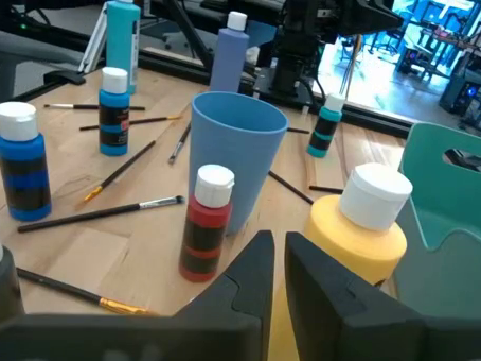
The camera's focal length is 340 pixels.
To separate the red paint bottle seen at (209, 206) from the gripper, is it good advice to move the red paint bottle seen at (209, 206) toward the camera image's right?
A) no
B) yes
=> A)
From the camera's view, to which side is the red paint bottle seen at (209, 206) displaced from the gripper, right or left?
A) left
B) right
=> A)
